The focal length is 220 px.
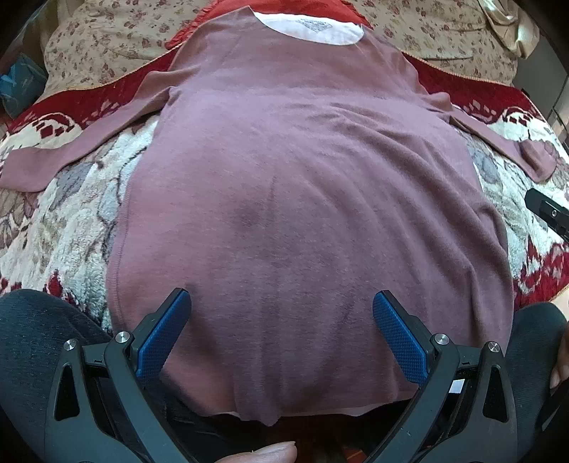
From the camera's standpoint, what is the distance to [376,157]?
6.39 inches

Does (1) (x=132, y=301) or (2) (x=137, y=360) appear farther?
(1) (x=132, y=301)

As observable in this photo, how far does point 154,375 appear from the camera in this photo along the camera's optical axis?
2.50 inches

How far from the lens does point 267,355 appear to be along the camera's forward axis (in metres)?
0.11

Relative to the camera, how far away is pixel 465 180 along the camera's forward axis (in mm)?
152

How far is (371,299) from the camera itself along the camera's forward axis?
123mm

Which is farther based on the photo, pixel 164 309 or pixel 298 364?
pixel 298 364

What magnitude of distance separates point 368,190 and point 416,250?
5.6cm

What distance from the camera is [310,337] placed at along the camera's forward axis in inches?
4.63

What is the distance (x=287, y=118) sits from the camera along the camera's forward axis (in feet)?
0.61

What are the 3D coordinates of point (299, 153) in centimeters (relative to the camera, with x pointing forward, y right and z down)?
(16.4, 1.4, -6.2)

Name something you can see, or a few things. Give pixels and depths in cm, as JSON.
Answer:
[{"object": "mauve long-sleeved garment", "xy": [302, 199], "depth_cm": 14.6}]

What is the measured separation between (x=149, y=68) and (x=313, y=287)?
452 millimetres

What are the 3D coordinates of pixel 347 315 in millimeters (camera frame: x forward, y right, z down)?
(121, 40, 50)

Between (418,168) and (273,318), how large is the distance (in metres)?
0.16

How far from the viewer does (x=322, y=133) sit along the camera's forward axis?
17.7cm

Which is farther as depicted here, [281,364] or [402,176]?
[402,176]

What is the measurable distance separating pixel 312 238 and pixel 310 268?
0.75 inches
